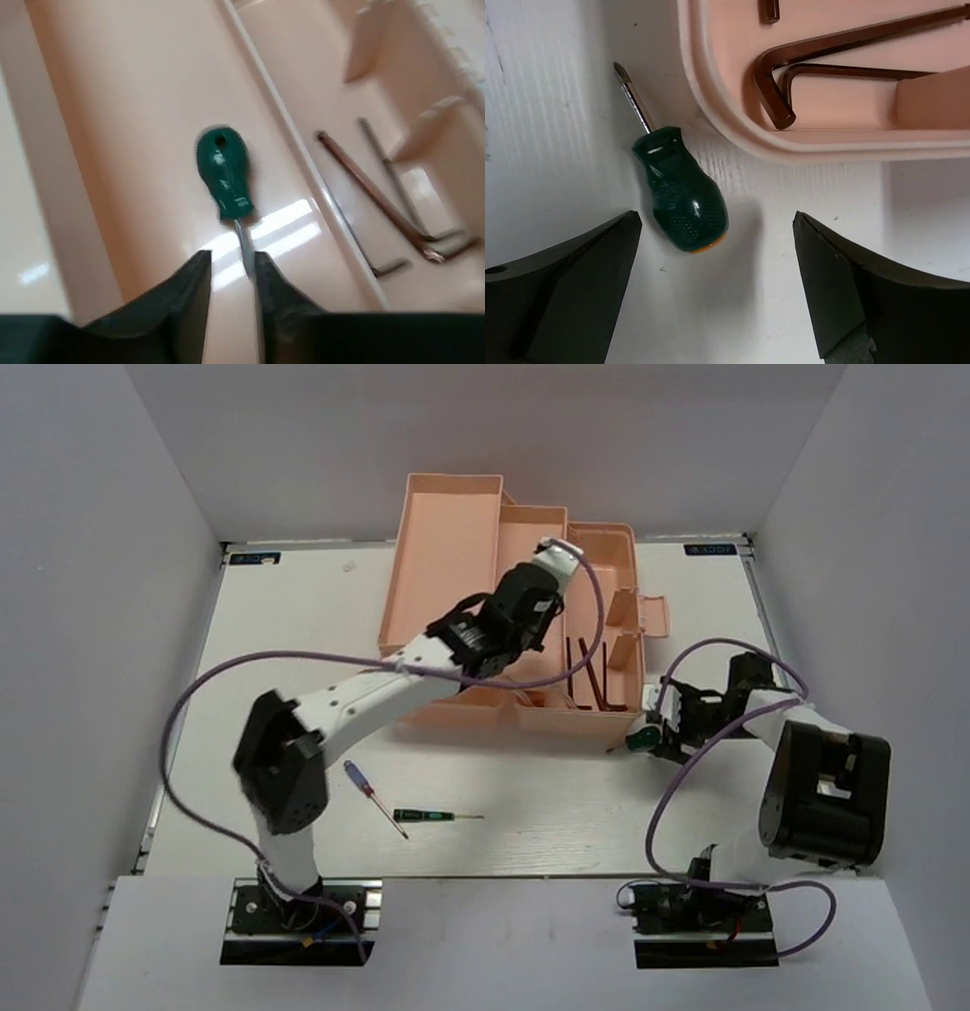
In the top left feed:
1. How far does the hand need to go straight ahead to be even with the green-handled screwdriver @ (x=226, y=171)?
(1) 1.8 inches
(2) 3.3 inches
(2)
